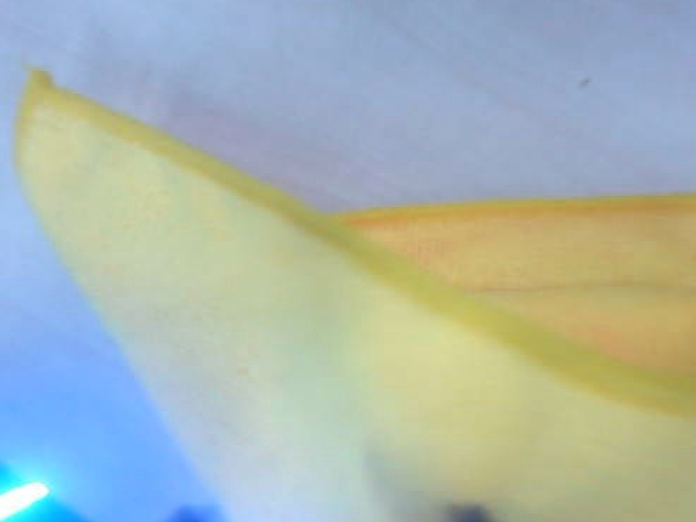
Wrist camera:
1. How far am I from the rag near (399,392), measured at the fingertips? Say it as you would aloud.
Eight centimetres
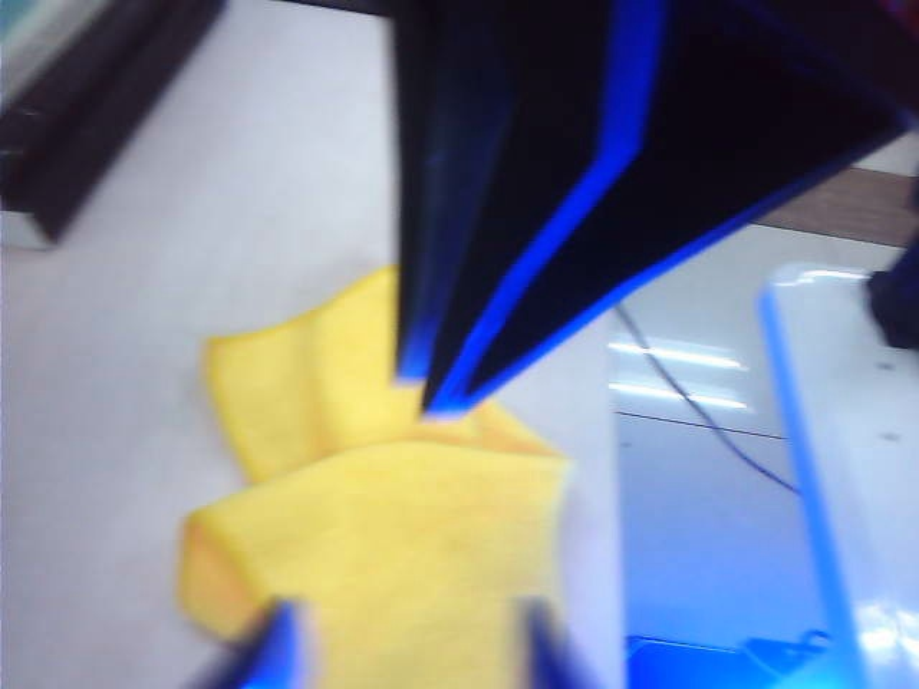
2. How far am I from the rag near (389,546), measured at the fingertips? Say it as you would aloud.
Seventeen centimetres
